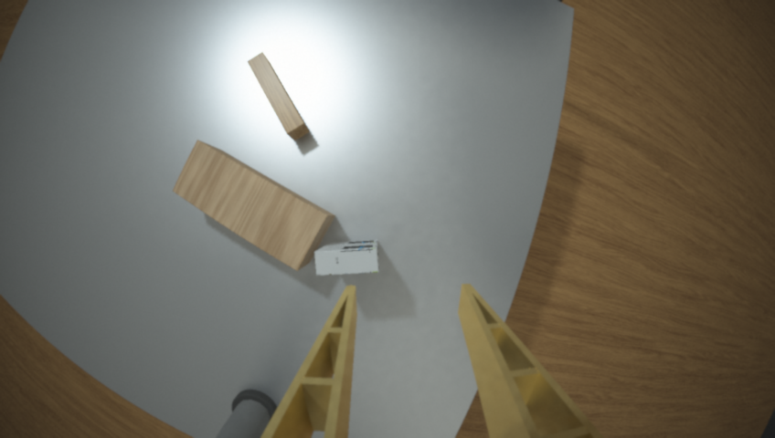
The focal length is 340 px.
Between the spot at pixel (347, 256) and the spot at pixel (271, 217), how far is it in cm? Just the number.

13

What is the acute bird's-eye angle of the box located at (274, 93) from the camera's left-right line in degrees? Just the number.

59

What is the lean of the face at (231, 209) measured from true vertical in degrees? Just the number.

90

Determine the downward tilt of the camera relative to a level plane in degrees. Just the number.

88

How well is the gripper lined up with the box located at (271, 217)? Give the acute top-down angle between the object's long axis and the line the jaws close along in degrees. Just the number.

29

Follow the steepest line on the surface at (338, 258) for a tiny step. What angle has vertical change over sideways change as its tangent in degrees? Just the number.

0

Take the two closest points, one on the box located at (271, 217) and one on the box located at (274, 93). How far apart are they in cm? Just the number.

7

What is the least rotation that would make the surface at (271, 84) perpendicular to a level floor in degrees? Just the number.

90

